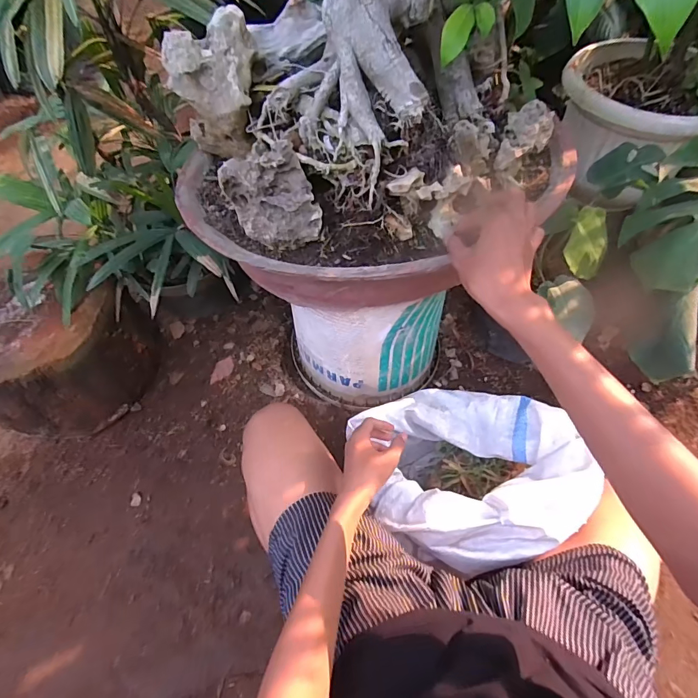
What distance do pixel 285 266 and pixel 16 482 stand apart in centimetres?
77.7

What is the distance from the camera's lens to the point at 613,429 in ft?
1.130

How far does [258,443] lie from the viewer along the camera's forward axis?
2.104ft

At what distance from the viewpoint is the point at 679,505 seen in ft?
1.010

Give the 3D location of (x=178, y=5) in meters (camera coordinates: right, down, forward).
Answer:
(-0.186, -0.375, 0.458)

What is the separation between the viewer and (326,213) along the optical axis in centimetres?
46.9

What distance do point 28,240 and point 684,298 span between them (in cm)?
111.2

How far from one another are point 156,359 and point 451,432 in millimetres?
666

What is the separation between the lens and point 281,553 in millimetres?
541

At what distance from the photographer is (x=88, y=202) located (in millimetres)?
760

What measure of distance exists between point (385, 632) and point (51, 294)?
2.543ft

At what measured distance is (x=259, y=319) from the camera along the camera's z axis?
999mm

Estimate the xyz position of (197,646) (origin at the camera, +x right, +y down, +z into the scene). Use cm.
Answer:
(-24.9, 49.0, 69.3)

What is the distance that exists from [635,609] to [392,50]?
0.684 meters

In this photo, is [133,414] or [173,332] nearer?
[133,414]

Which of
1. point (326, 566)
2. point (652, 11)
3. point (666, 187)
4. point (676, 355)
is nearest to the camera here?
point (652, 11)

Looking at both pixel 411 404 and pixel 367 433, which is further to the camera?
pixel 411 404

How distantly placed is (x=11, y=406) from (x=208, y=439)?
1.124 feet

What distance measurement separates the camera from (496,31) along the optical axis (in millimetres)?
486

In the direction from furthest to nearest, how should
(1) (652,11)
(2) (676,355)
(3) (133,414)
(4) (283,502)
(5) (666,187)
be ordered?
(3) (133,414)
(2) (676,355)
(5) (666,187)
(4) (283,502)
(1) (652,11)

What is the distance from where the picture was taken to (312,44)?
0.458 meters

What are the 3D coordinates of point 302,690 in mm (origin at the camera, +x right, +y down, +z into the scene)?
(-41, 297, 366)

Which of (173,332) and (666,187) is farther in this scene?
(173,332)
